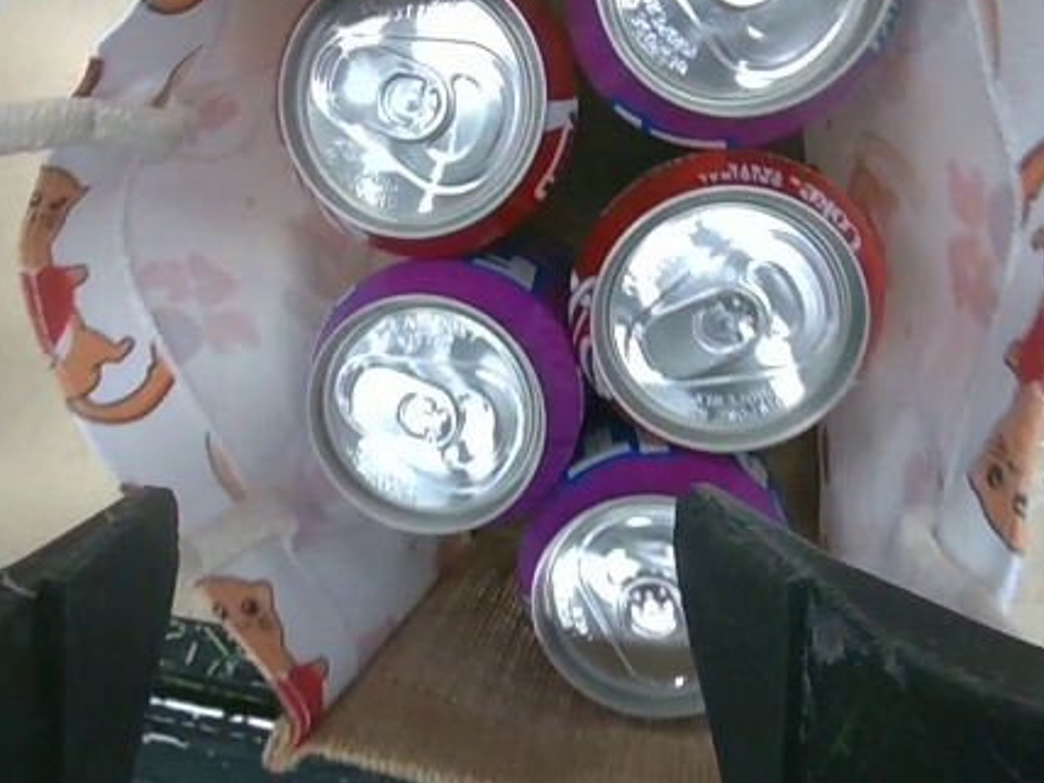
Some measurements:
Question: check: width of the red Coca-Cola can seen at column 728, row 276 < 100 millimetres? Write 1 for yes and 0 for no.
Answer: 1

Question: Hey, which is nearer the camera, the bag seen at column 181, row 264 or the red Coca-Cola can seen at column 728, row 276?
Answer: The red Coca-Cola can

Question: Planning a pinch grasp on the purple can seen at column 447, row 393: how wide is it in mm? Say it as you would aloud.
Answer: Sixty-one millimetres

